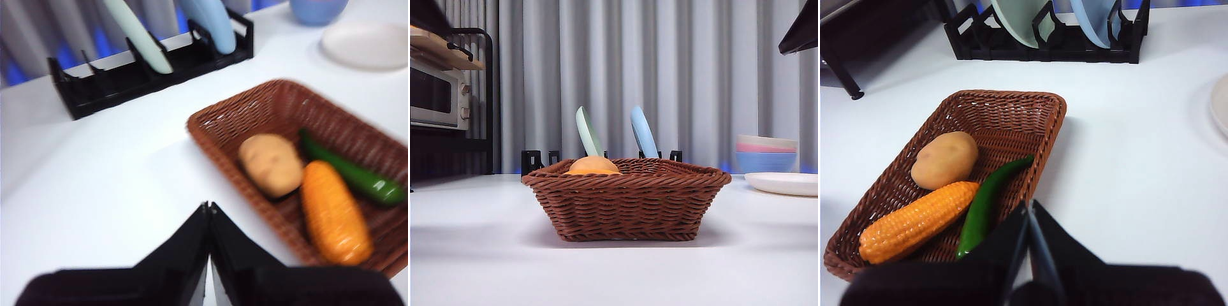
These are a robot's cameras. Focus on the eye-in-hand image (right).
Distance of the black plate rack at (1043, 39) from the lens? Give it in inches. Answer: 24.1 inches.
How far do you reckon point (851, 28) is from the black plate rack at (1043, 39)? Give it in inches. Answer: 16.3 inches.
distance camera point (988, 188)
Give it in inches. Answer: 13.1 inches.
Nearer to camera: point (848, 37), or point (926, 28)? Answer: Point (848, 37).
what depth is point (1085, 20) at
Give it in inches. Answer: 18.2 inches.
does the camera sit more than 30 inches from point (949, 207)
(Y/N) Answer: N.
